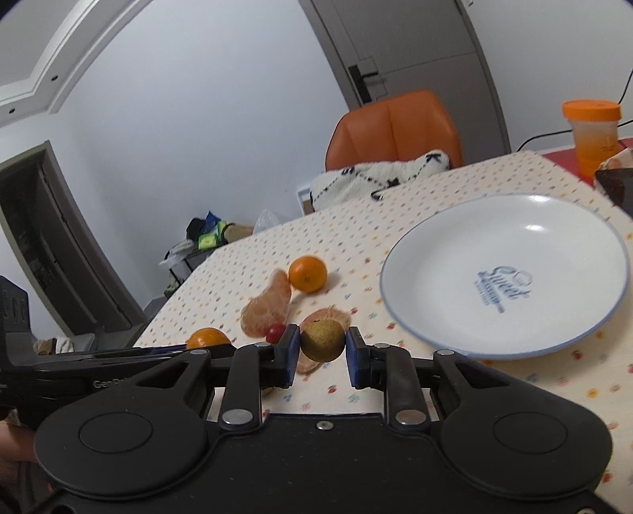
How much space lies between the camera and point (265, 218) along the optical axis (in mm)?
1742

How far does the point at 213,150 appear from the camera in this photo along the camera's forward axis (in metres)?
1.782

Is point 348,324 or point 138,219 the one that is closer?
point 348,324

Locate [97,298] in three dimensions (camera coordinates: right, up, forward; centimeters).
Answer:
(-237.6, -37.6, 240.1)

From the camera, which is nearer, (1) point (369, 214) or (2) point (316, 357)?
(2) point (316, 357)

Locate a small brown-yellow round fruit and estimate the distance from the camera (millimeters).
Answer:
[323, 340], 126 millimeters

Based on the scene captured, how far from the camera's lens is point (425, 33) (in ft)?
4.010

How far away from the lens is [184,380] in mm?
70

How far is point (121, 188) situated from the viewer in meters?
2.007

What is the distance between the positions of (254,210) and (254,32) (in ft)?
3.958

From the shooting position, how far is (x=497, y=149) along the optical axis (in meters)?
1.498

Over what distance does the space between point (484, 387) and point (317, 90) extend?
1.782m

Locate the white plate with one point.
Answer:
[435, 237]

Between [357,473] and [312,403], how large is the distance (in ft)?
0.580

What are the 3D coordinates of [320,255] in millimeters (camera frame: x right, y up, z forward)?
(-7, 9, 415)

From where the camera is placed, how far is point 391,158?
3.104 feet

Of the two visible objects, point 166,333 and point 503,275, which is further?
point 166,333

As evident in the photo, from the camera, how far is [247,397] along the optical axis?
64mm

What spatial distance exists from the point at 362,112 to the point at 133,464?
3.595 feet
